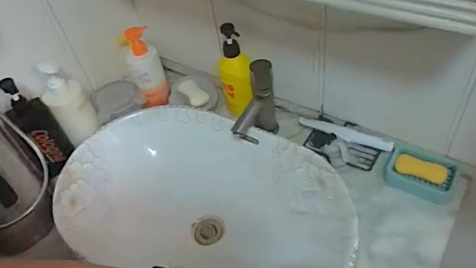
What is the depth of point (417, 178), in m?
0.761
